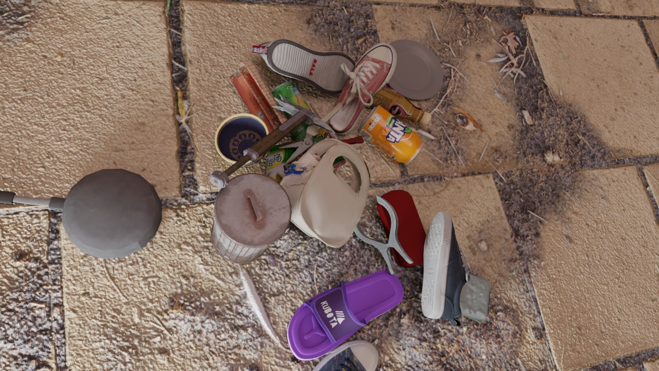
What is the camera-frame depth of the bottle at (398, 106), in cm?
115.0
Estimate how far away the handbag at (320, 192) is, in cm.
96.7
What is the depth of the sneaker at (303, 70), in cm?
109.9
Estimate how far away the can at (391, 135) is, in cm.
110.5
